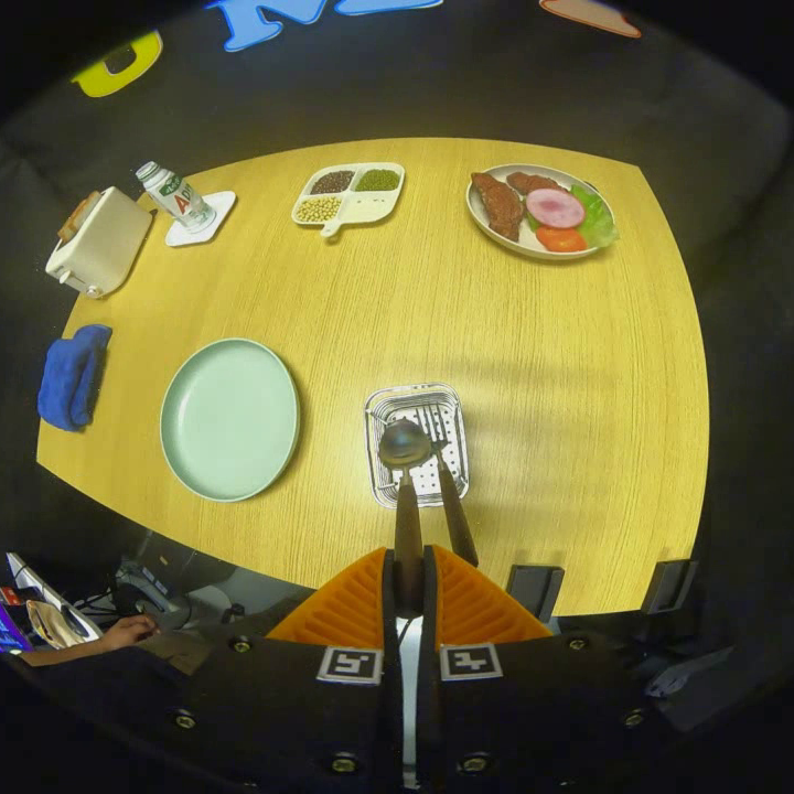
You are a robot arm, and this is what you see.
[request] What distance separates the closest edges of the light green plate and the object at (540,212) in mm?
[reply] 296
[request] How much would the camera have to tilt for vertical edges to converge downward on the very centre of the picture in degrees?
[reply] 17
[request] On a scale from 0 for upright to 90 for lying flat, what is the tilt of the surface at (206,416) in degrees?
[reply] 86
